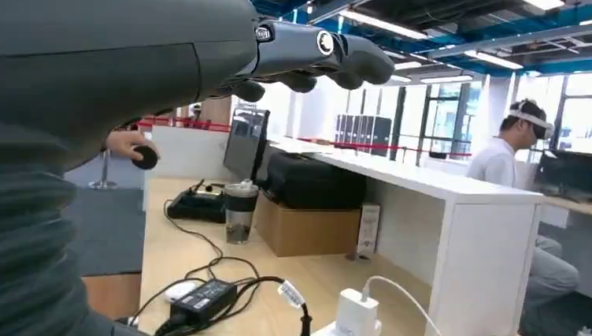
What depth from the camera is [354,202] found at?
0.881 meters

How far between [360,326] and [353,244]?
43.9 cm

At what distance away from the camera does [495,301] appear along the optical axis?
22.11 inches

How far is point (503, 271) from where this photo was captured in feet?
1.830

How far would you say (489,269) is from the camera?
54.3 centimetres

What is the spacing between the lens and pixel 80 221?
6.583ft

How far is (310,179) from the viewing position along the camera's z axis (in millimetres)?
819

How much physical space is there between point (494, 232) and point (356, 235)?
409 mm

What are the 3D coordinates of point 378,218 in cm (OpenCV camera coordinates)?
(22.6, 13.9, 91.8)

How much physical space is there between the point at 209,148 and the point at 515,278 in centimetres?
124.2

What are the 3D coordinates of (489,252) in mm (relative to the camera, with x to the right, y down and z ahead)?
(316, 138, 538)

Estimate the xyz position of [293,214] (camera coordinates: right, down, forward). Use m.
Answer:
(-0.006, 0.114, 0.823)

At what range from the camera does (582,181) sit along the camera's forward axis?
225.0 centimetres

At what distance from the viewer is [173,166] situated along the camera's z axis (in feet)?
4.802

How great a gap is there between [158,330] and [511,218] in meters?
0.575

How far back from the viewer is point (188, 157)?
4.851ft

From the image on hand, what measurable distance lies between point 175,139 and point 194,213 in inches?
21.52
